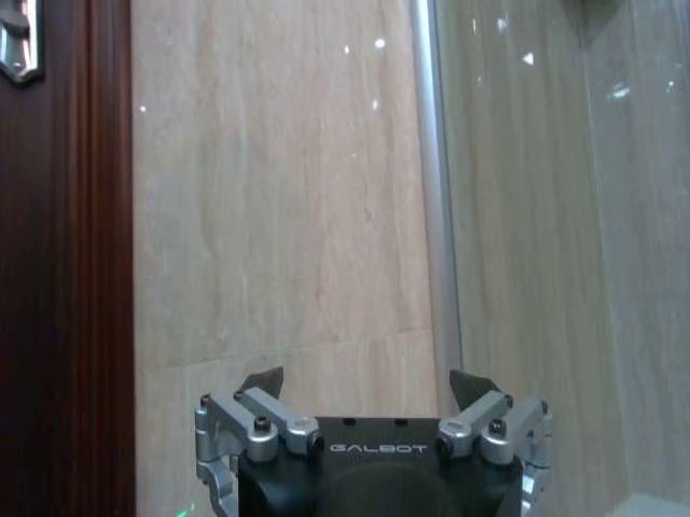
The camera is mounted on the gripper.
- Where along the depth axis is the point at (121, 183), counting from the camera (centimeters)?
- Looks like 39.3cm.
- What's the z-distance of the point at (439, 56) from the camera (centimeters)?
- The depth is 68.7cm.
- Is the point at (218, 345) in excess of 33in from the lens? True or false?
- false
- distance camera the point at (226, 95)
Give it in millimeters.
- I'd say 487mm.
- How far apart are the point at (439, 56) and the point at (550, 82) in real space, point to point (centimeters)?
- Somewhere around 56.1cm.
